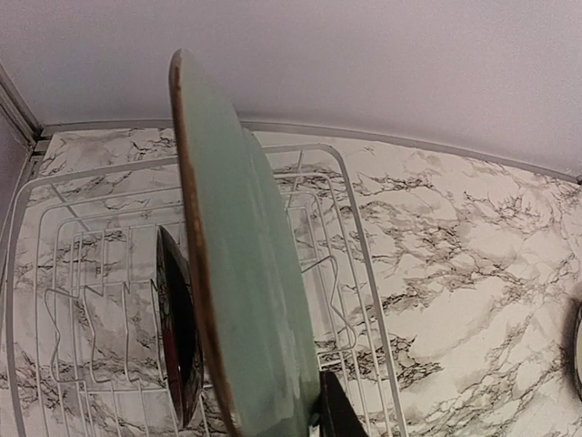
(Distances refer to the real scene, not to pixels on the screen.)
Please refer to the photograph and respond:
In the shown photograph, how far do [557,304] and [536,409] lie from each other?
18.1 centimetres

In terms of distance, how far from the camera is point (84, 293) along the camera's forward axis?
0.933 ft

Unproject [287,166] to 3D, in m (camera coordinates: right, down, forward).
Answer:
(-0.012, -0.075, 0.390)

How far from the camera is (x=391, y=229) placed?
0.379 meters

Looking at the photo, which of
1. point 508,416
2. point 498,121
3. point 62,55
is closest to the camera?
point 62,55

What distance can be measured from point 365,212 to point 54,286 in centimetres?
39.6

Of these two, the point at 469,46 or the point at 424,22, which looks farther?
the point at 469,46

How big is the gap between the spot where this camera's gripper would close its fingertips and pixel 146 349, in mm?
255

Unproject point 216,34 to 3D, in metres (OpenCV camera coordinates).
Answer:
(-0.089, -0.212, 0.290)

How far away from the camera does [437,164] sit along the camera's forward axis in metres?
0.440

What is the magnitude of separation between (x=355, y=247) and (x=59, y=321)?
14.29 inches

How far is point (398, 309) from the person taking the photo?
1.111 feet

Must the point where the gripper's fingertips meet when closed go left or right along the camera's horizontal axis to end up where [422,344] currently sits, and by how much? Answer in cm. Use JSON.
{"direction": "right", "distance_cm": 14.8}

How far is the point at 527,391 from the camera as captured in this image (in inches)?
12.41

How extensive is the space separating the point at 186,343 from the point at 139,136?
321mm

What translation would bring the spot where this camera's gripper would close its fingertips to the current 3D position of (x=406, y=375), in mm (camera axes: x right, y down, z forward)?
(124, 120, 216)

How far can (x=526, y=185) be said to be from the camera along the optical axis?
0.470 meters

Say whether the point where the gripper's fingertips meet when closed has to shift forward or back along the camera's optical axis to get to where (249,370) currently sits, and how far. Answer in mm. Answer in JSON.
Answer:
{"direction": "back", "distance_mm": 45}

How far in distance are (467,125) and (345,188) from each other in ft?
0.804

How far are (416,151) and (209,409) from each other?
0.443 m

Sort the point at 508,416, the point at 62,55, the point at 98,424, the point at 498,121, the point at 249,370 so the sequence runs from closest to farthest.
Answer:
the point at 249,370
the point at 98,424
the point at 62,55
the point at 508,416
the point at 498,121

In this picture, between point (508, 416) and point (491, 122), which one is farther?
point (491, 122)

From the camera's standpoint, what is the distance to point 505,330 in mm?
349

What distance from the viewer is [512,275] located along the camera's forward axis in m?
0.385

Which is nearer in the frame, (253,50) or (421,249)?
(253,50)

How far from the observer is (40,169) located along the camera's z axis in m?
0.329

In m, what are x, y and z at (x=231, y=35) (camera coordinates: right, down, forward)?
(-0.073, -0.210, 0.292)
